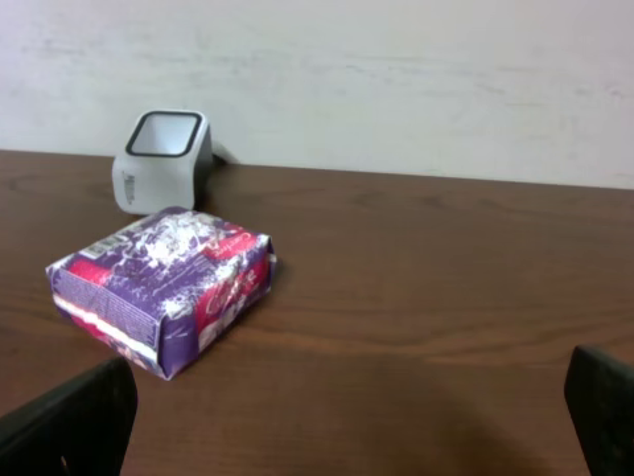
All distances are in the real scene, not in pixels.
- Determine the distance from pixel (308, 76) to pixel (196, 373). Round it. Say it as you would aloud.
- Forty centimetres.
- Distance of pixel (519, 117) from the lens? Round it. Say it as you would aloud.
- Fifty-four centimetres.
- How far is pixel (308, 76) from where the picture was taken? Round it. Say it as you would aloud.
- Fifty-five centimetres.
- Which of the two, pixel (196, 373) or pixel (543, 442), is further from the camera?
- Pixel (196, 373).
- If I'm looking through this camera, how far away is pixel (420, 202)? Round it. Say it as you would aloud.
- Fifty-three centimetres.
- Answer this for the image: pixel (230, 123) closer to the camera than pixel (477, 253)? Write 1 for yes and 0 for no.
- 0
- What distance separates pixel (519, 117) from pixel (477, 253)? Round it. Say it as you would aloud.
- Twenty-three centimetres.
